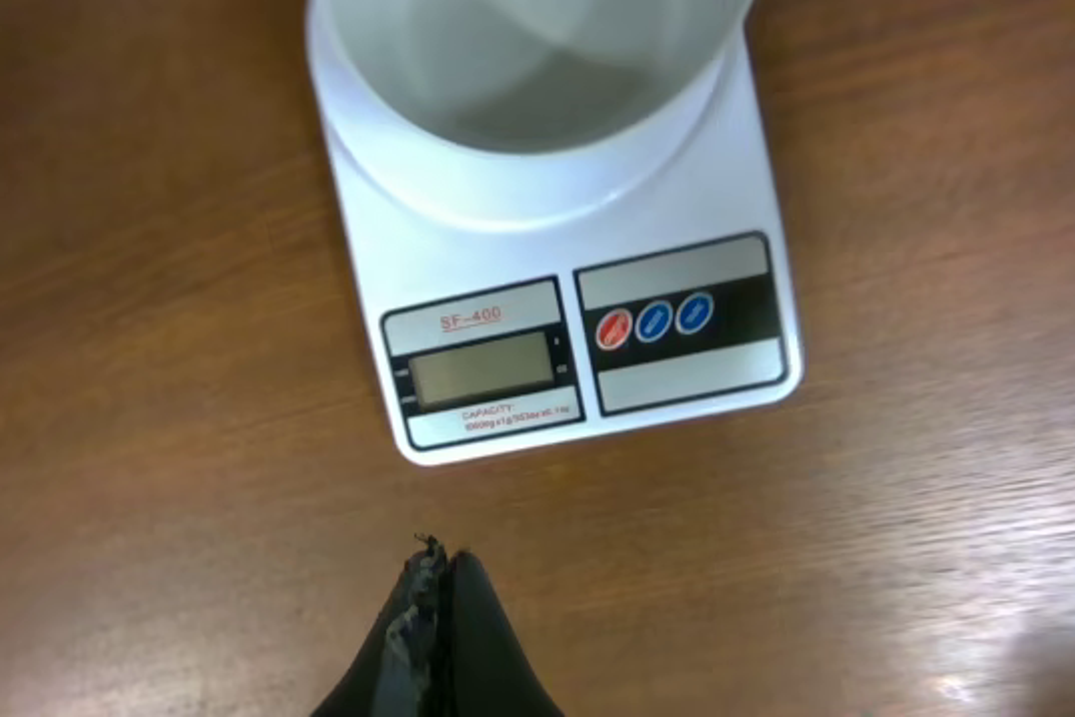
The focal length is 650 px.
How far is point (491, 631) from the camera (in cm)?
6.9
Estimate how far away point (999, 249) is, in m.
0.23
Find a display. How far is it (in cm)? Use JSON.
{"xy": [503, 365], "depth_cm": 24.4}
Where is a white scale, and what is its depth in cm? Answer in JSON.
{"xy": [573, 269], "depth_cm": 23.6}
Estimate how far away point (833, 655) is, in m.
0.25
